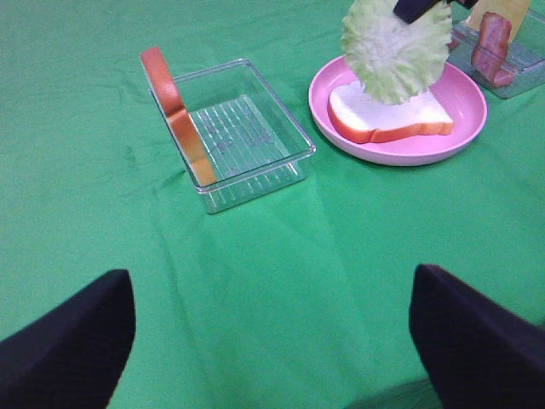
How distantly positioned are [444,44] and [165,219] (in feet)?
1.071

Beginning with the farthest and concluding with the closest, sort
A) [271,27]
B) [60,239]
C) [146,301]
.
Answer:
[271,27]
[60,239]
[146,301]

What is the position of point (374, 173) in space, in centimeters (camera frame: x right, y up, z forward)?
(11.7, 1.4, 47.7)

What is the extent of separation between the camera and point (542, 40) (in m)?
0.640

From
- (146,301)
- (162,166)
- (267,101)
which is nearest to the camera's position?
(146,301)

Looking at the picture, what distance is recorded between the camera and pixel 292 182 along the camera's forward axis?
469 millimetres

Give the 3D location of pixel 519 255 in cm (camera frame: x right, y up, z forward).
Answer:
(23.8, -6.6, 40.5)

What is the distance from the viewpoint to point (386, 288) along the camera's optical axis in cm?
38.6

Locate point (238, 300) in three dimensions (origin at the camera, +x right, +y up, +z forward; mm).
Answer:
(-30, -104, 382)

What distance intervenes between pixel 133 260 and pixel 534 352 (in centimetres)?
38.5

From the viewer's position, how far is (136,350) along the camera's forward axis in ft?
1.166

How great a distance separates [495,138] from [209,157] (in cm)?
34.3

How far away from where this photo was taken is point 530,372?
0.229ft

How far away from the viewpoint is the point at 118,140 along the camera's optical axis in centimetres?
52.5

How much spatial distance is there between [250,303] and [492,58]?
1.432 ft

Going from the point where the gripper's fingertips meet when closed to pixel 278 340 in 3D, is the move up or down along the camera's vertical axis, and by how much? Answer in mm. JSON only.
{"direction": "down", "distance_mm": 99}

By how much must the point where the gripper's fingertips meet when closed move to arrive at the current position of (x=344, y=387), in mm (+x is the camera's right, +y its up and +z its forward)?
(58, -126, 212)

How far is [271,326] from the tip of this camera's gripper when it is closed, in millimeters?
260

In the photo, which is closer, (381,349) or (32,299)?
(381,349)

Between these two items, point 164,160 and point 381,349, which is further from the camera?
point 164,160

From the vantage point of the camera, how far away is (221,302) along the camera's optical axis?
1.251ft

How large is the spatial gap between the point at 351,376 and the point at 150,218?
248 millimetres

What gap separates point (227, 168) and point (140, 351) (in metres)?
0.215

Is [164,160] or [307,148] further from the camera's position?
[164,160]

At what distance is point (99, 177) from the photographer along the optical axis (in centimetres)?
48.5

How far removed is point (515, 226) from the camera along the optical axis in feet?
1.398

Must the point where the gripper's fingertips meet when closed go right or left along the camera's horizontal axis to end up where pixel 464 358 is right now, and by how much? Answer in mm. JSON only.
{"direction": "right", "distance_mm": 42}
